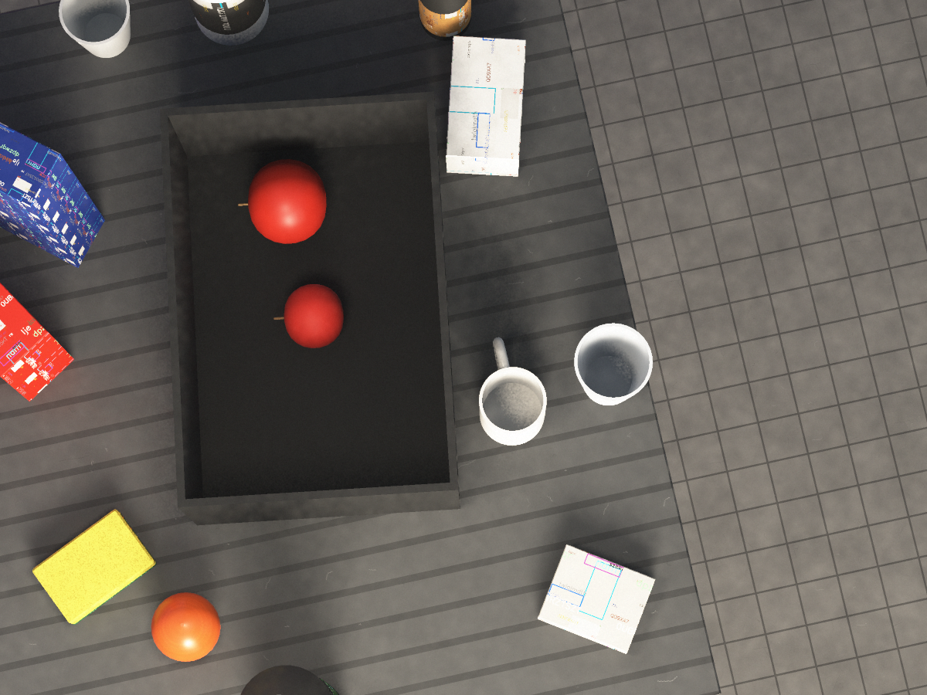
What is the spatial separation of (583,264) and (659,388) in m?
0.807

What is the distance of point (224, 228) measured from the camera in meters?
2.736

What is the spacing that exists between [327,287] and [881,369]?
3.519 feet

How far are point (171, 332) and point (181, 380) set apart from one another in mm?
47

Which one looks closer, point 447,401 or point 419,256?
point 447,401

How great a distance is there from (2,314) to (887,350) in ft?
4.493

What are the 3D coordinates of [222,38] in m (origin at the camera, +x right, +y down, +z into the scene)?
(-0.243, -0.311, 2.745)

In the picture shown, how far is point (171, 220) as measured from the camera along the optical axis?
2.567 m

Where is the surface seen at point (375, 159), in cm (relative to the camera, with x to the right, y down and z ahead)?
(-8.8, -18.9, 274.5)

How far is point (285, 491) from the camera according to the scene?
105.98 inches

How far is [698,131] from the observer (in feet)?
11.705

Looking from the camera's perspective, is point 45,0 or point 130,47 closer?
point 130,47

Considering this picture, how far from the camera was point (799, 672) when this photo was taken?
11.327 feet

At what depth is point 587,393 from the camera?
265.9cm

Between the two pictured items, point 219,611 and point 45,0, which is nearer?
point 219,611

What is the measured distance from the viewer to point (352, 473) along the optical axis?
269.4 centimetres

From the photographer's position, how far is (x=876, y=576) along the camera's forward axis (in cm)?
347.1
